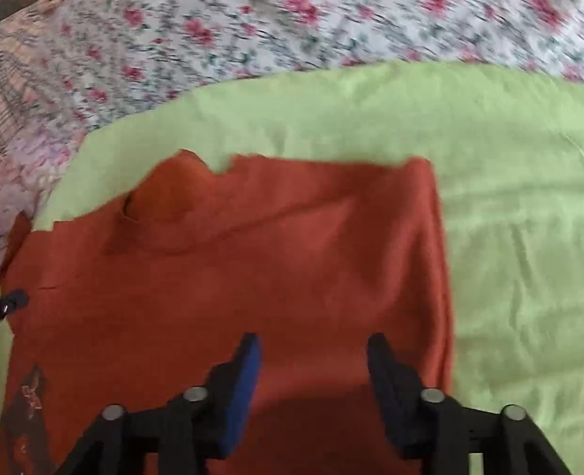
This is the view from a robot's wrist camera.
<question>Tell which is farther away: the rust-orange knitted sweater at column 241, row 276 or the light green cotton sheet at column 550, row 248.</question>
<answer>The rust-orange knitted sweater</answer>
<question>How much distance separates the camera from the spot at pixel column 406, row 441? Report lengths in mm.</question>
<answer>Around 57 mm</answer>
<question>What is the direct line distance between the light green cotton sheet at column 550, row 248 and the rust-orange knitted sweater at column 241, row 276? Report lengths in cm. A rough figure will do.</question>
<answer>Around 21 cm</answer>
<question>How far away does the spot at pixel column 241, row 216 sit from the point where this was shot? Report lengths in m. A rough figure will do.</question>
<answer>Around 0.24 m</answer>
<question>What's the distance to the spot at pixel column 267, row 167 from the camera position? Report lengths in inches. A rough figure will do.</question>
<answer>Around 10 in</answer>
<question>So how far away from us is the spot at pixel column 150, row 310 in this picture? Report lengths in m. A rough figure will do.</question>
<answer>Around 0.21 m</answer>
